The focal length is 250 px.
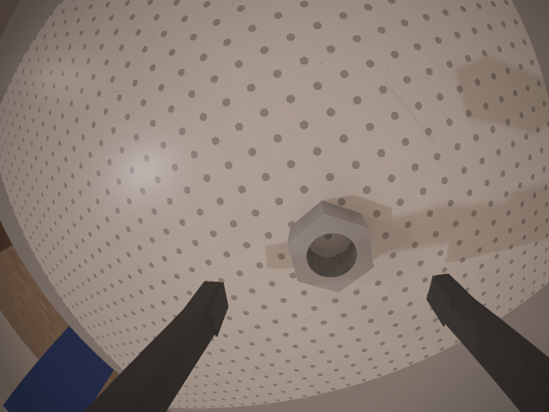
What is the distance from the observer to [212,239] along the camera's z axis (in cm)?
12.1

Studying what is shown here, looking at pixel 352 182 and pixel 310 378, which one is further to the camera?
pixel 310 378

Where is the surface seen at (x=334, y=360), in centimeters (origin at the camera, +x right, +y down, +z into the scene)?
(3.6, 10.0, 13.9)

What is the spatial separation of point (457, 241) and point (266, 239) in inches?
3.86

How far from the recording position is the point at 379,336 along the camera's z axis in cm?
12.9

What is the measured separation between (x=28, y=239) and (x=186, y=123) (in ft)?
0.68

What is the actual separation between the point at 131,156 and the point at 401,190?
131mm

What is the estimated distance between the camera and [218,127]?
0.339 feet

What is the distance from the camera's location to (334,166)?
0.334ft

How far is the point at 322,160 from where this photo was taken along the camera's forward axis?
0.334ft

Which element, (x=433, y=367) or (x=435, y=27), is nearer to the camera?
(x=435, y=27)

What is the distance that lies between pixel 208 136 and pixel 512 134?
0.490ft

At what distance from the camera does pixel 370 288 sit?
11.8 cm

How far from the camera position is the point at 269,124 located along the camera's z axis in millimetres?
100

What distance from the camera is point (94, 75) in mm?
102

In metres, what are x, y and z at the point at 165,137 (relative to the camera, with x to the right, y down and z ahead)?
(-0.051, -0.031, 0.108)

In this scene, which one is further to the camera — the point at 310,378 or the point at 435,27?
the point at 310,378
